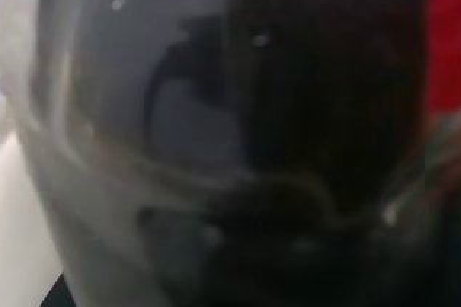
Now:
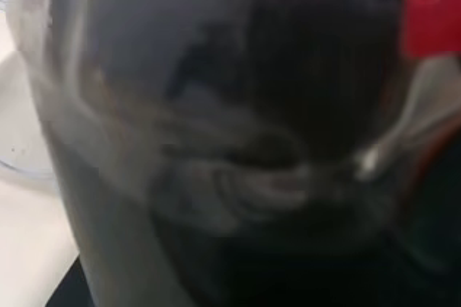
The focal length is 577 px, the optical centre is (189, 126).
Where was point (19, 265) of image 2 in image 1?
out of view
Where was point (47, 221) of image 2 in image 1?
out of view
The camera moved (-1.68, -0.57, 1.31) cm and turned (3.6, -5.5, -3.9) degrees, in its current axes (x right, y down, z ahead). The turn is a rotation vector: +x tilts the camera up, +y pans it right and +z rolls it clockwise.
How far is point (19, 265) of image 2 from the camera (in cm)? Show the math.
Match in image 1: out of view, so can't triangulate
Depth ~ 14.4 cm
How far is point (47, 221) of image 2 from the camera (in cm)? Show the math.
Match in image 1: out of view, so can't triangulate
Depth ~ 15.4 cm
